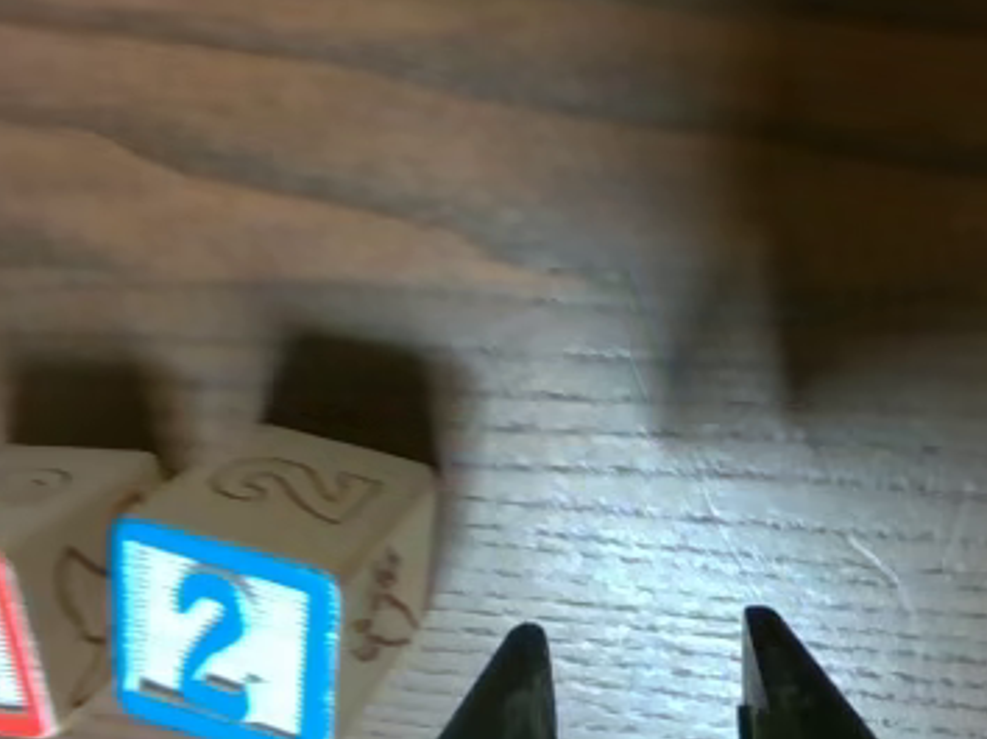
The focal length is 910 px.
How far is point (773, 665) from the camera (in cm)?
8.0
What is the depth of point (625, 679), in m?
0.135
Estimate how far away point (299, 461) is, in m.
0.124
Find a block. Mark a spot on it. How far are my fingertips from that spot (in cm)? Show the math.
Where the fingertips would meet: at (618, 696), depth ~ 9.5 cm
Block: at (274, 550), depth ~ 10.5 cm
Forward = object depth - fingertip depth = 10.5 - 9.5 = 1.0 cm
Right of the fingertips ~ -4.0 cm
Down from the fingertips ~ -1.3 cm
Distance = sqrt(forward**2 + right**2 + down**2) = sqrt(1.0**2 + (-4.0)**2 + (-1.3)**2) = 4.3 cm
